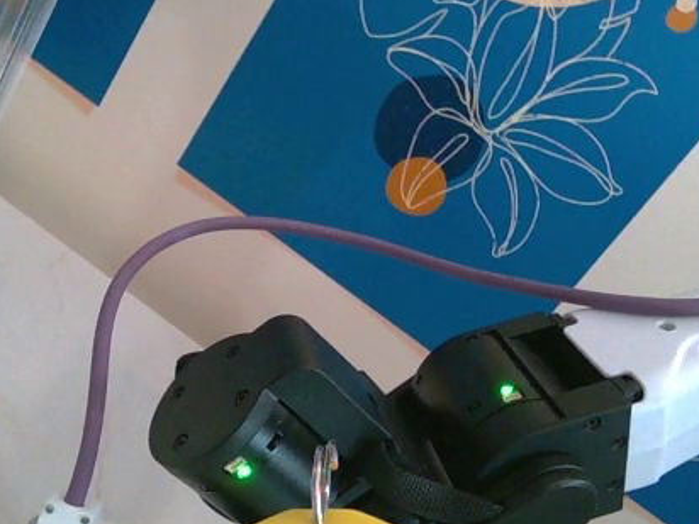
Quick one: depth of the spot at <533, 399>? 9.8 inches
Depth ordering question: the spot at <635, 302> in front of the spot at <280, 19> relative to the camera? Reply YES or NO. YES
Distance of the spot at <355, 448> from camera < 3.6 inches? Reply YES or NO. NO
Looking at this photo, is the spot at <409, 272> farther from the camera than the spot at <650, 428>? Reply YES or NO. YES
Depth reading at the spot at <345, 94>? 27.3 inches
How far is it from the spot at <409, 272> over to the spot at <635, 302>? 16.7 inches
